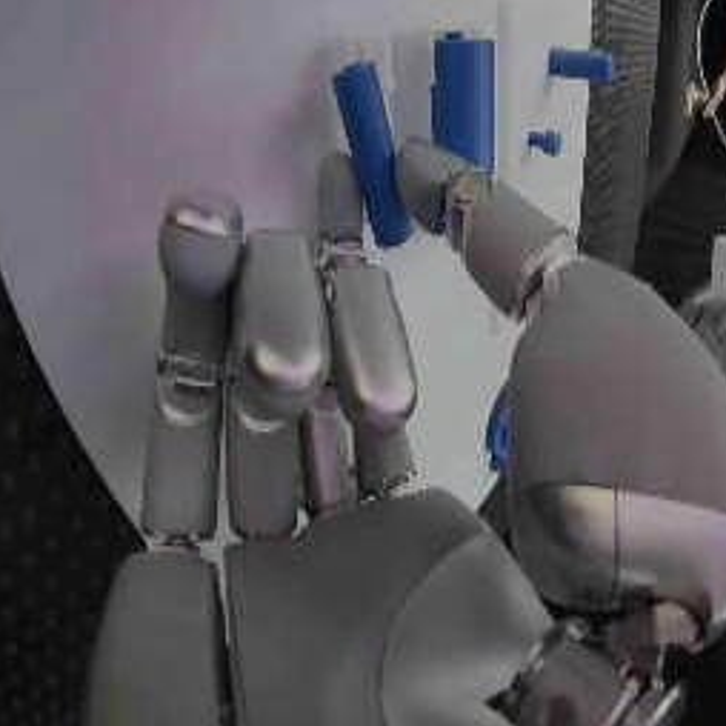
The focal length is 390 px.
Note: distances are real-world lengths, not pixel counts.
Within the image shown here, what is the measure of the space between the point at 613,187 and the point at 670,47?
0.879 metres

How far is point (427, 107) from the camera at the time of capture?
0.150 meters

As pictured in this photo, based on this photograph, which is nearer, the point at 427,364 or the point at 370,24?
the point at 370,24

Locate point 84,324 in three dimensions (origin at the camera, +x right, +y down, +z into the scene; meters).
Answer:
(-0.082, -0.005, 0.098)

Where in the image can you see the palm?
[358,527]

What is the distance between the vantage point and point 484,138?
140 mm

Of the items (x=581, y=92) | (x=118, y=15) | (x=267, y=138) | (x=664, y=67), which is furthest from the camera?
(x=664, y=67)

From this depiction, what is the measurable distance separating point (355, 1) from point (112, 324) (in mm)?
120

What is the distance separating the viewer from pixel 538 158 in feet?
0.737

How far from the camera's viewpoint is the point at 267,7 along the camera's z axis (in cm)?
9.6

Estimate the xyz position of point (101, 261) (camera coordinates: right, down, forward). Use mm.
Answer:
(-76, -19, 96)

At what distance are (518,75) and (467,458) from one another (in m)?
0.225

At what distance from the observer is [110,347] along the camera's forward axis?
0.105 m

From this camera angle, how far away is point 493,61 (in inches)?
5.03

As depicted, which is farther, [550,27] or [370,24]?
[550,27]

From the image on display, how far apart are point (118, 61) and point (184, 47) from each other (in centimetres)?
1.9

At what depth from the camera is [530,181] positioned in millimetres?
226

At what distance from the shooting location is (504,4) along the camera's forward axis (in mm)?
157
